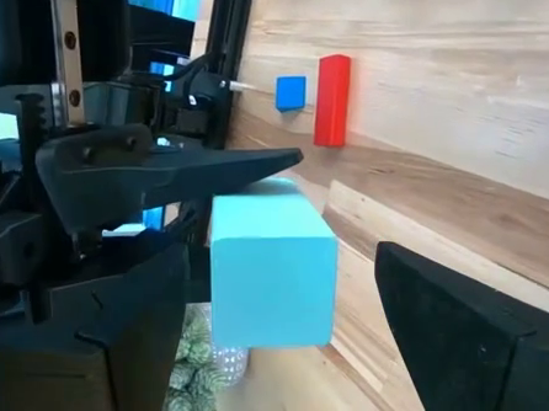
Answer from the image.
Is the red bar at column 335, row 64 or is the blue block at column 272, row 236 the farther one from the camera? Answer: The red bar.
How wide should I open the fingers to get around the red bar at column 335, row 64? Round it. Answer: 3 centimetres.
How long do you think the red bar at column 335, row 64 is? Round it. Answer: 8 centimetres.
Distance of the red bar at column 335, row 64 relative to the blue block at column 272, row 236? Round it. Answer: 28 centimetres.
